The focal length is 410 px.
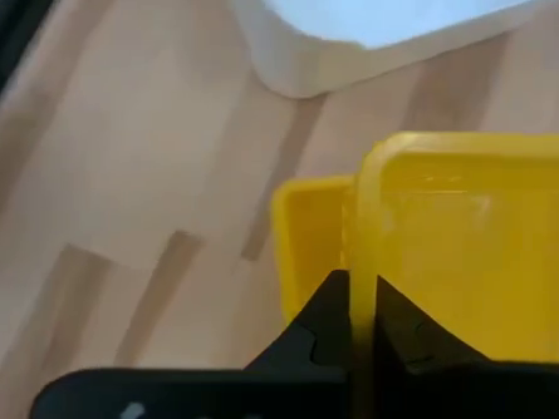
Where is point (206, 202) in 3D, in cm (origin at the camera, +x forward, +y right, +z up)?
(21.5, -3.8, 0.3)

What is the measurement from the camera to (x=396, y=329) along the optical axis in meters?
0.069

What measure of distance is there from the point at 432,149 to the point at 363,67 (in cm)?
17.1

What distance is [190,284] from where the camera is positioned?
0.209m

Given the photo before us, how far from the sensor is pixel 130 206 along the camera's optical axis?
0.210 meters

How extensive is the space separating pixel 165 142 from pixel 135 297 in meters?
0.080

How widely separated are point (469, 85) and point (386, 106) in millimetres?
58

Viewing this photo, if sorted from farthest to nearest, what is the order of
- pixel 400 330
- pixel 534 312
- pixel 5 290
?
pixel 5 290 → pixel 534 312 → pixel 400 330

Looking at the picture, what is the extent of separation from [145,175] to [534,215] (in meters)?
0.177

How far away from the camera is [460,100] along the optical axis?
24.2 cm

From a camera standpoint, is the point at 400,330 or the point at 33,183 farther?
the point at 33,183

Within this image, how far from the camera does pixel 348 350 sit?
0.062 m

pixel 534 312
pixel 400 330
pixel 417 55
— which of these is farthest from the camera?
pixel 417 55

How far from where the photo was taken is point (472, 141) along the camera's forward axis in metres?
0.078

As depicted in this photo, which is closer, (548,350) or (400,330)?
(400,330)

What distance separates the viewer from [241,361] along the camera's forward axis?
208 mm

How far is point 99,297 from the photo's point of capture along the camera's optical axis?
0.665 feet

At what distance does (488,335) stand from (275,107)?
15.3 centimetres

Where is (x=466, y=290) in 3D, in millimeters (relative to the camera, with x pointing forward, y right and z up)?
(144, 68, -30)

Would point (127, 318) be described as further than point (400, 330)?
Yes

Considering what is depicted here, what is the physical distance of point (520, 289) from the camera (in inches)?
5.71

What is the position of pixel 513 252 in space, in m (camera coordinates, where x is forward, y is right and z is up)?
(0.143, 0.086, -0.016)

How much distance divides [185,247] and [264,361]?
15.8 centimetres
